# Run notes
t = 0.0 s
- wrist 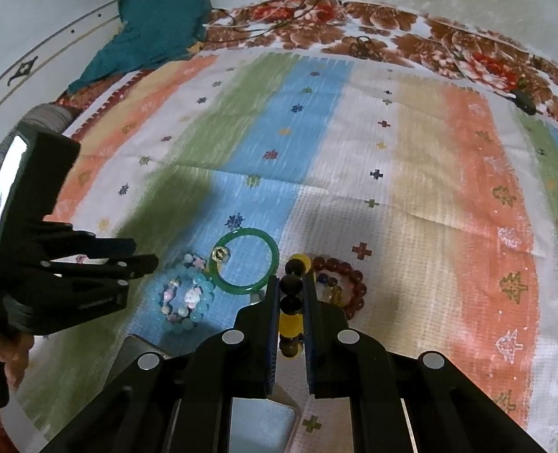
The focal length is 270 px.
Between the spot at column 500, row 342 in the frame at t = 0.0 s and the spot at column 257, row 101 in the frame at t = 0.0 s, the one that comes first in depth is the spot at column 500, row 342 in the frame at t = 0.0 s.
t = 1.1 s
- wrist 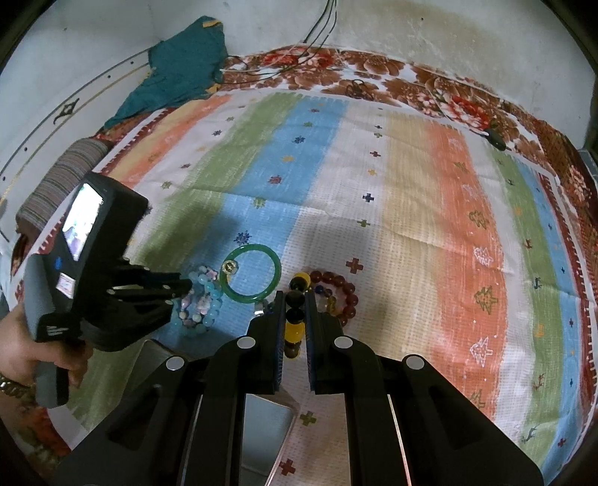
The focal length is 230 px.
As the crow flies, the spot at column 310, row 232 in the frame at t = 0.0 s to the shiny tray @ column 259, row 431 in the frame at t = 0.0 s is 20.2 cm.
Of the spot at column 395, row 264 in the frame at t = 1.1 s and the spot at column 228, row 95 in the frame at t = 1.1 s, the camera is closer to the spot at column 395, row 264 in the frame at t = 1.1 s.
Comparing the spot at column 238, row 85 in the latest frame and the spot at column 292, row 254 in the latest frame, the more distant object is the spot at column 238, row 85 in the latest frame.
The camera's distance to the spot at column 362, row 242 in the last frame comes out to 27.1 cm.
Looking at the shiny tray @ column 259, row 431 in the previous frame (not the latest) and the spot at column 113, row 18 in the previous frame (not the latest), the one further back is the spot at column 113, row 18 in the previous frame (not the latest).
